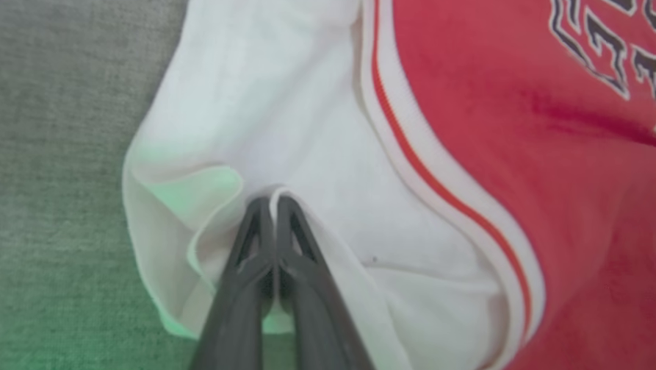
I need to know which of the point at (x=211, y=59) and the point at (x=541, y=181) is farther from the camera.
The point at (x=541, y=181)
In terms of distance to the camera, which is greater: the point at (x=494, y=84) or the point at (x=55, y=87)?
The point at (x=494, y=84)
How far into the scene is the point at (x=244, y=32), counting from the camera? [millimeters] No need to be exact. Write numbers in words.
Ninety-five millimetres
